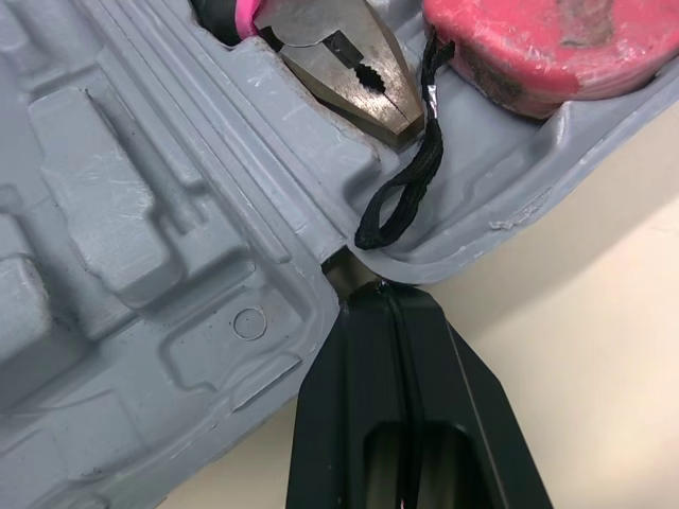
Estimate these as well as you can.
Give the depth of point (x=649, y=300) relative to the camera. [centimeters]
9.5 cm.
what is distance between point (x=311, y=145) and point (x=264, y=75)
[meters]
0.025 m.
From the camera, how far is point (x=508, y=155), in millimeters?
101 mm.
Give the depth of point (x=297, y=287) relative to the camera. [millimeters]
88 mm.
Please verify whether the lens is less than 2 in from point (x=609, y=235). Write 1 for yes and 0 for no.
0
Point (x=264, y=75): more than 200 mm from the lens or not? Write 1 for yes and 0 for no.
0
